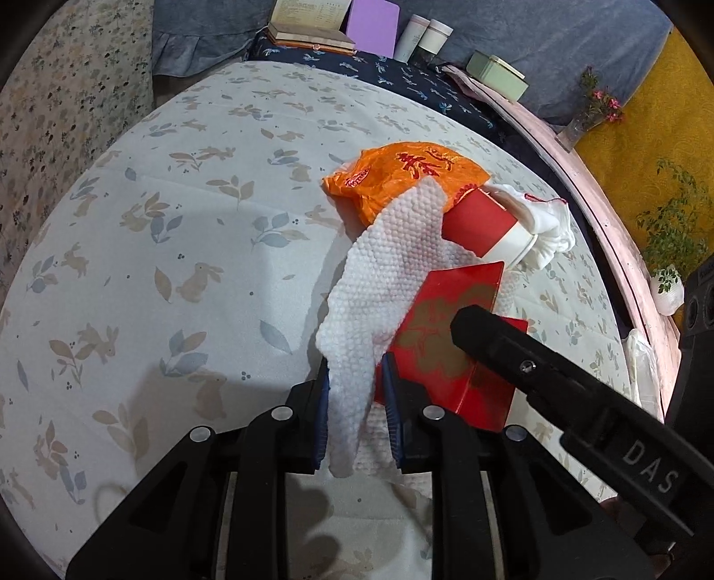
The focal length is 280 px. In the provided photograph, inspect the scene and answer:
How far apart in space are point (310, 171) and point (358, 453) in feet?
0.601

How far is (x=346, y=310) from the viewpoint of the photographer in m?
0.134

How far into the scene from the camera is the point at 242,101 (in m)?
0.220

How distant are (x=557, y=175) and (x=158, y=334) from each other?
2.489 feet

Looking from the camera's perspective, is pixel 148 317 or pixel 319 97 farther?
pixel 319 97

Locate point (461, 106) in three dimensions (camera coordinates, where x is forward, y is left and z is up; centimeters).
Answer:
(58.6, -28.0, 49.6)

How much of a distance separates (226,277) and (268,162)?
0.101 m

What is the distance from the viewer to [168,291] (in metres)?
0.114

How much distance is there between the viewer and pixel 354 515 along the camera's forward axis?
0.095 meters

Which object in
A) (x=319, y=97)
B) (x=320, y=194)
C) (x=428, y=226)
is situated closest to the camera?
(x=428, y=226)

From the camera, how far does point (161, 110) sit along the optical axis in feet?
0.581

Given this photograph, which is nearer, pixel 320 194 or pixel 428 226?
pixel 428 226

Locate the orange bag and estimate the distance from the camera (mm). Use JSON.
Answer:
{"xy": [404, 176], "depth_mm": 155}

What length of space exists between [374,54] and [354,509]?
3.055 feet

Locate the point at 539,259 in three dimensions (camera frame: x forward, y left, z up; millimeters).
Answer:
(209, -164, 27)

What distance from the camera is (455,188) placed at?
16.5 centimetres

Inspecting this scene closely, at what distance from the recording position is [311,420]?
7.8 cm

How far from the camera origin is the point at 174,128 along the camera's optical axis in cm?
16.9
